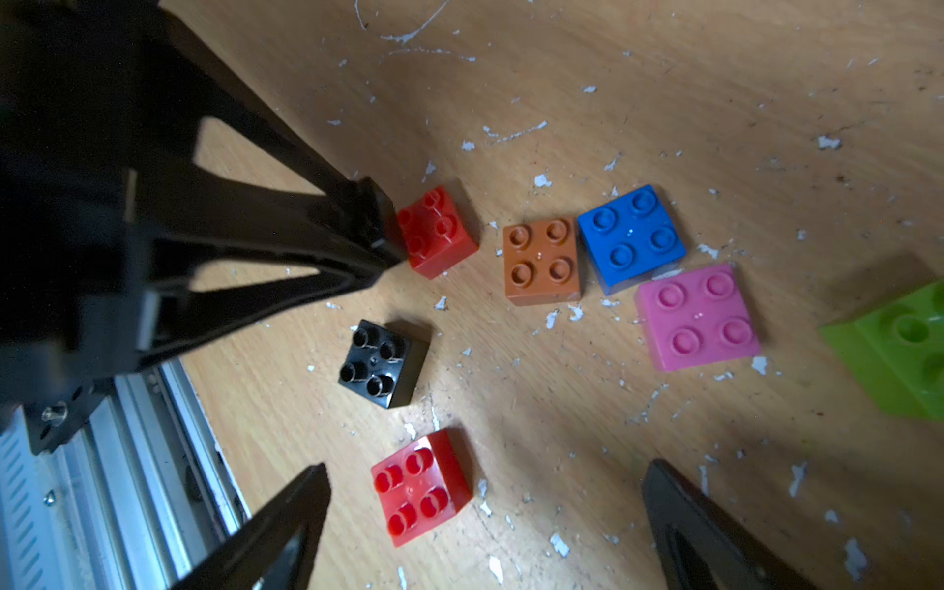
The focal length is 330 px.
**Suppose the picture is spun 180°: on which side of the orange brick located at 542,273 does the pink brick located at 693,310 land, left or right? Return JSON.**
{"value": "left"}

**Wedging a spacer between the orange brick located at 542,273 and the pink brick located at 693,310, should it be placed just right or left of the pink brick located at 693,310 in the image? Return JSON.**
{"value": "left"}

